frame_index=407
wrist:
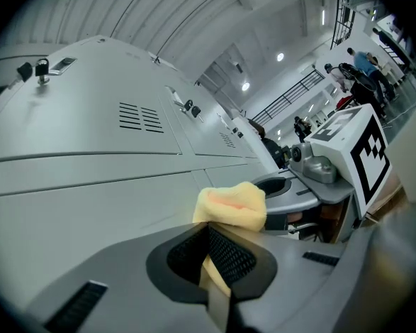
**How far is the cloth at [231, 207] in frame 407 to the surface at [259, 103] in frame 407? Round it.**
They're about 695 cm apart.

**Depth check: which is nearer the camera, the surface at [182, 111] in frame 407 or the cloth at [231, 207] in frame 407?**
The cloth at [231, 207] in frame 407 is nearer the lens.

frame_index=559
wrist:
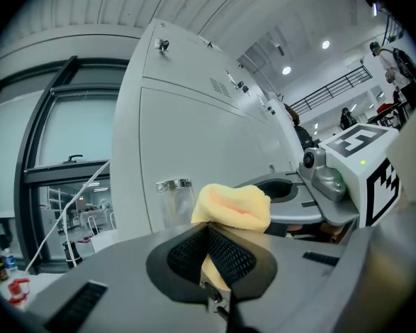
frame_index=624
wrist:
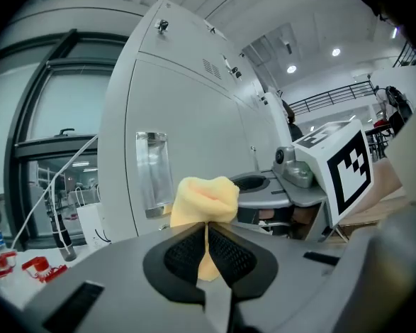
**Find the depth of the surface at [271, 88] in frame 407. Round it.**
The surface at [271, 88] in frame 407 sits about 457 cm away.

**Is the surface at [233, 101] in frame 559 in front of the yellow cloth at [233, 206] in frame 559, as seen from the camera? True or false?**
False.

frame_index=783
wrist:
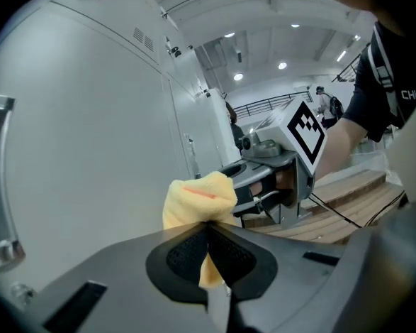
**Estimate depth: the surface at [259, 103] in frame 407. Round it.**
I'd say 528 cm.

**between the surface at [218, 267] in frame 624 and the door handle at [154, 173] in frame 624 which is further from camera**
My answer is the door handle at [154, 173] in frame 624.

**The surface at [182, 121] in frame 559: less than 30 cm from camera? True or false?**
True.

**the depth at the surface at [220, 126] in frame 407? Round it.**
It's 41 cm away.

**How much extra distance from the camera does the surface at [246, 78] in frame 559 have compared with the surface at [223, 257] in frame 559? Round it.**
Approximately 54 cm.

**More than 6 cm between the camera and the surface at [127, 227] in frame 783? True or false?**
True.

